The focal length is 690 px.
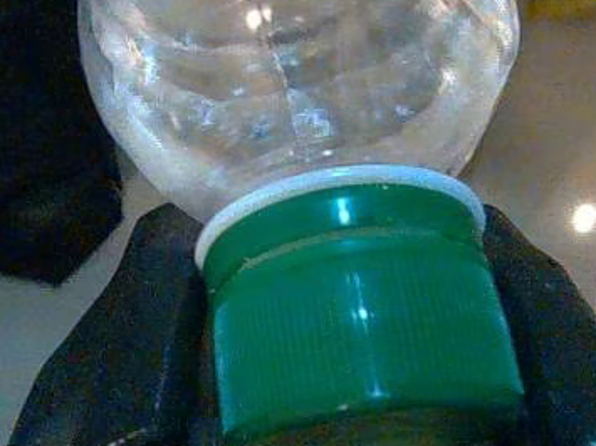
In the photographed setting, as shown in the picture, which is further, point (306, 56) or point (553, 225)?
point (553, 225)

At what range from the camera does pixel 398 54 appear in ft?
0.268

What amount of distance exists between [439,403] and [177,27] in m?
0.054

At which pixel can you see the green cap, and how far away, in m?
(356, 321), 0.060 m

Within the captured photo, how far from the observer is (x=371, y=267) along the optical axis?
61 millimetres

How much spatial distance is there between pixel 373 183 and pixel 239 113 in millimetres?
21

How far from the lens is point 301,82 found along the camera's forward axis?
0.257 feet

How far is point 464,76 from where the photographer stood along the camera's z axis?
3.43 inches

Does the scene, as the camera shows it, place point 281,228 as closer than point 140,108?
Yes

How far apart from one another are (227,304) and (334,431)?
15mm

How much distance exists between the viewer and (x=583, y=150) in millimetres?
889

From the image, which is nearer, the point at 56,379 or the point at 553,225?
the point at 56,379

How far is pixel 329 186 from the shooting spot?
66mm

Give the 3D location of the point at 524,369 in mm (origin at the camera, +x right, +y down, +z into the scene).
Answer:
(22, 14, 69)

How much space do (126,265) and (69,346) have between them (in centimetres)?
1.4

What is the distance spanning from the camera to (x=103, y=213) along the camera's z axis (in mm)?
833

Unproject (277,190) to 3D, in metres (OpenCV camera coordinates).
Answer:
(-0.002, -0.003, 0.068)

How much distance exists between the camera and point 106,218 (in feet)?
2.744
